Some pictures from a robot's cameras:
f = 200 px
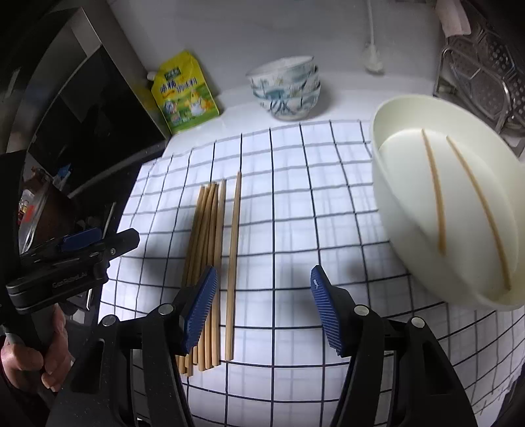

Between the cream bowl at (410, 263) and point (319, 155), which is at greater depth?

Of the cream bowl at (410, 263) and point (319, 155), the one sitting further away is point (319, 155).

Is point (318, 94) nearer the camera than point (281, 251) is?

no

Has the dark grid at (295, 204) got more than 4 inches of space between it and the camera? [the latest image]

yes

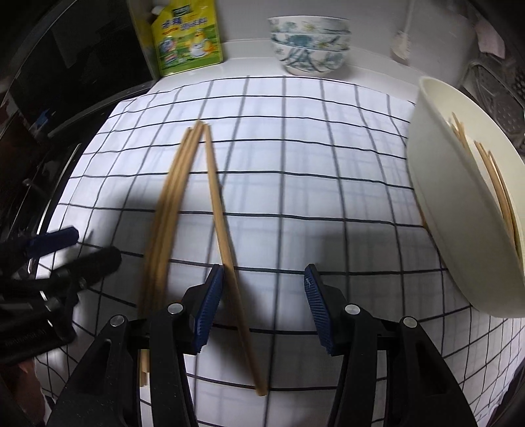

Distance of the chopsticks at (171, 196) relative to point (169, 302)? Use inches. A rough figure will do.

The estimated distance from the chopsticks at (171, 196) to point (169, 302) is 3 inches.

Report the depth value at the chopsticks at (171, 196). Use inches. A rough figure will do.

The chopsticks at (171, 196) appear at a camera distance of 6 inches.

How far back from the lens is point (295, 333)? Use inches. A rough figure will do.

Measured from the camera, point (295, 333) is 4 inches away.

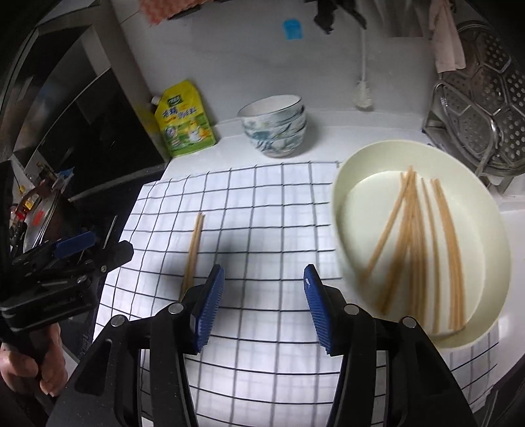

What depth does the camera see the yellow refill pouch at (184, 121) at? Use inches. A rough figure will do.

The estimated depth of the yellow refill pouch at (184, 121) from the camera is 16 inches.

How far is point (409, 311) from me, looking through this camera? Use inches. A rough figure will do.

The depth of point (409, 311) is 7 inches.

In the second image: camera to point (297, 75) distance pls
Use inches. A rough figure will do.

Seen from the camera, point (297, 75) lies at a depth of 10 inches.

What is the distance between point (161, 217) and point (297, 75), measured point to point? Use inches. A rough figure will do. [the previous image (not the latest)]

Going straight from point (161, 217) to point (297, 75) covers 11 inches.

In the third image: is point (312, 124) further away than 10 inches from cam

yes

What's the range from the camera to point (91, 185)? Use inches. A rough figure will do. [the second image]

The distance between the camera and point (91, 185) comes out to 7 inches.

